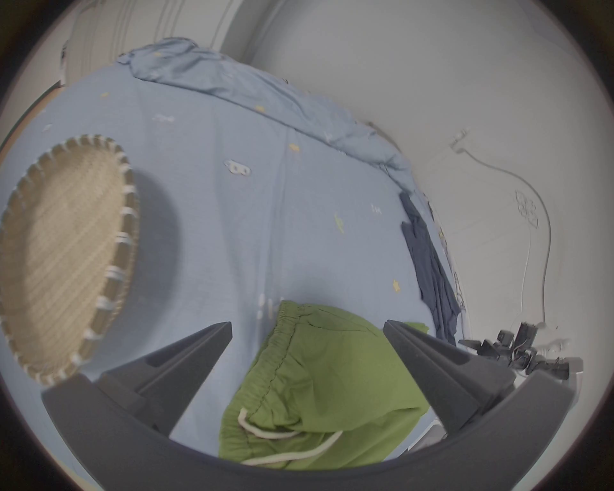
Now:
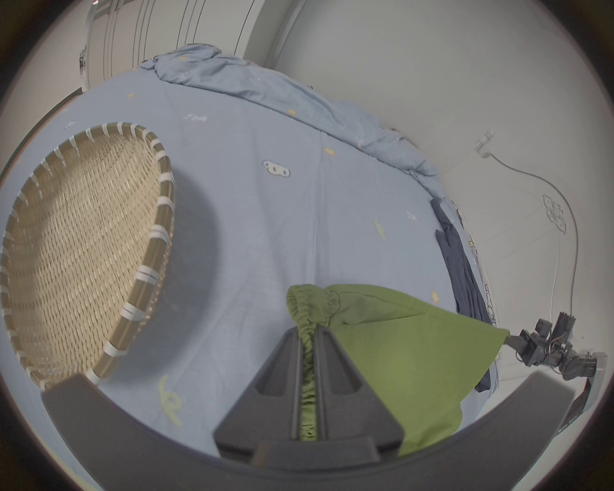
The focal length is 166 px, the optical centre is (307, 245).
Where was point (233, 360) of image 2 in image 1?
hidden
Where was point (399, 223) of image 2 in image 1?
[361, 217]
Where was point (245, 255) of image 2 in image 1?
[202, 251]
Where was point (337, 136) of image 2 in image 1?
[305, 131]
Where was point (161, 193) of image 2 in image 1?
[125, 203]
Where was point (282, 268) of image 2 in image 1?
[236, 262]
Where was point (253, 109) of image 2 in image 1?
[221, 106]
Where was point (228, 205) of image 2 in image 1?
[189, 205]
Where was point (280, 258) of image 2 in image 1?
[234, 253]
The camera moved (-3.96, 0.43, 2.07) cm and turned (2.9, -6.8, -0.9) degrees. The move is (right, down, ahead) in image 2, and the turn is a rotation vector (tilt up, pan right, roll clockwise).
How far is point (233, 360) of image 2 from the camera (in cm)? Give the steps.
In image 1: hidden, so can't triangulate
Depth by eye ~ 13.3 cm
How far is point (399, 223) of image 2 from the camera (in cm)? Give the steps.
In image 1: (361, 217)
Lens distortion: too large to triangulate
Depth by eye ~ 38.6 cm
